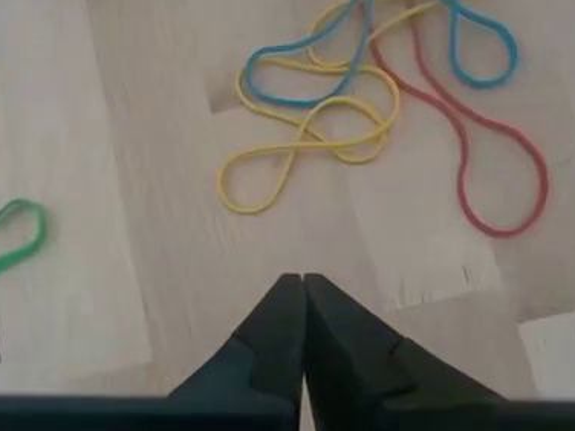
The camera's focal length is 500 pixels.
Along the camera's viewing axis, the surface at column 159, row 272 is twenty centimetres out.
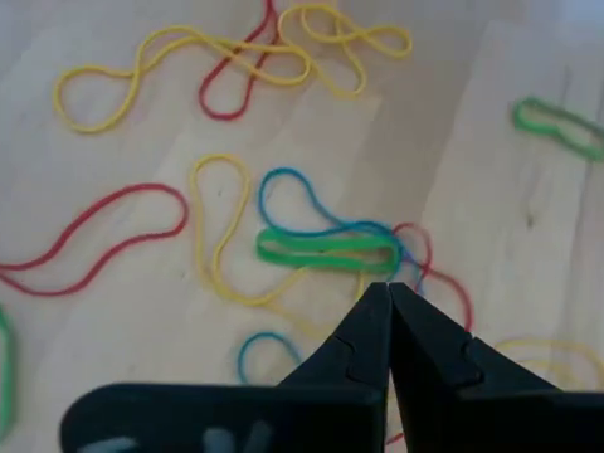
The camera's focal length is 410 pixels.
Along the camera's viewing axis, the surface at column 293, row 292 is twenty-one centimetres out.
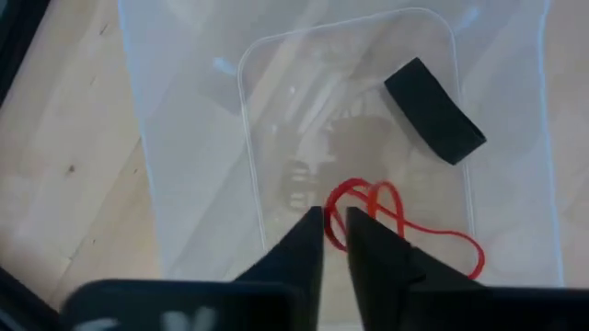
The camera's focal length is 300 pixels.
Along the camera's viewing axis, the surface at column 467, row 163 is sixteen centimetres out.
